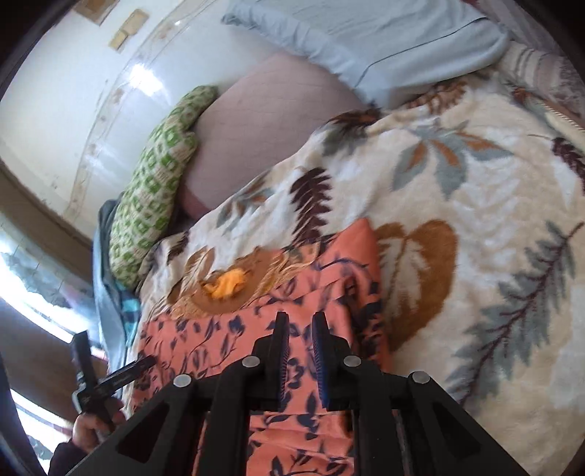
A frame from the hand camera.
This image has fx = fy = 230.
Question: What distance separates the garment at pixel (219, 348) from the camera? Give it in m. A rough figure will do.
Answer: Approximately 0.24 m.

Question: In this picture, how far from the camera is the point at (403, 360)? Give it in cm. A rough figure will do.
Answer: Depth: 15 cm.

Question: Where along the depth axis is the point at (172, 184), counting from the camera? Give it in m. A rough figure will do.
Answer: About 0.45 m from the camera.

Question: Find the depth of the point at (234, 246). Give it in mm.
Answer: 359 mm from the camera.

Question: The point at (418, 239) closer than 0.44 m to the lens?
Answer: Yes.

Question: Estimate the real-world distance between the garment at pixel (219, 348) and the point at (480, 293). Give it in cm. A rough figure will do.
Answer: About 27 cm.

